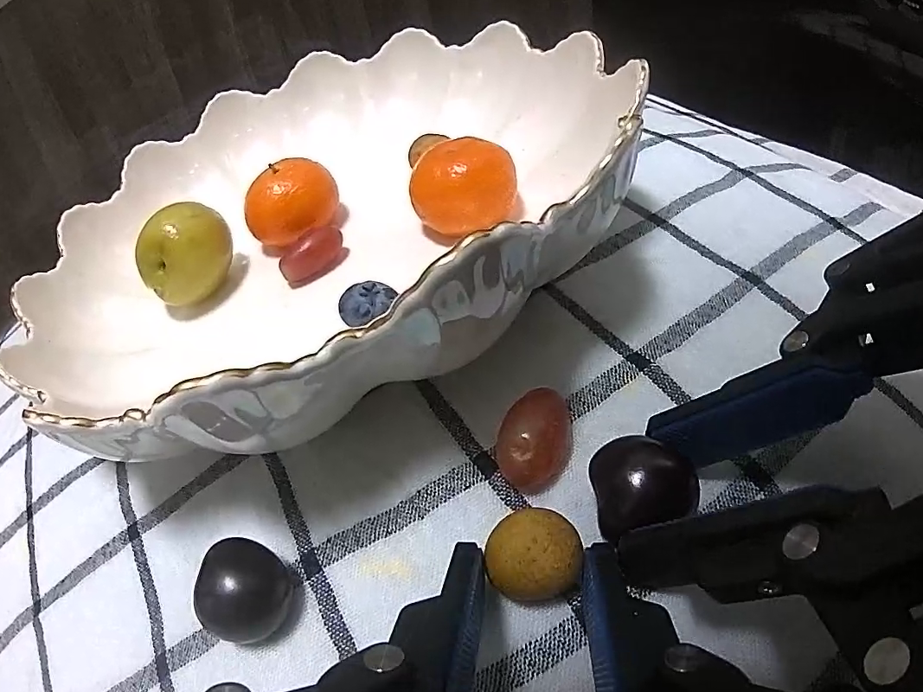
The dark round fruit at x=245, y=591 would end up on which side, right or left, if the picture were turned through 360°?
left
Imagine walking toward the camera from a point far beyond both objects along its line of sight. Which would you reach second, the small yellow round fruit at x=535, y=554 or the green fruit at x=184, y=253?
the small yellow round fruit
Trimming the picture strip by strip from its top, does the red oval grape at x=533, y=439 survive longer than the dark round fruit at x=245, y=591?
no
With depth measured from the camera, does `depth(the green fruit at x=184, y=253) < depth(the dark round fruit at x=245, y=591)` hold?
no
Reading the picture downward from its upper edge, which comes last, the red oval grape at x=533, y=439 or the dark round fruit at x=245, y=591?
the dark round fruit
To tow the dark round fruit at x=245, y=591 farther from the red oval grape at x=533, y=439, which way should the robot drag it, right or left?
left
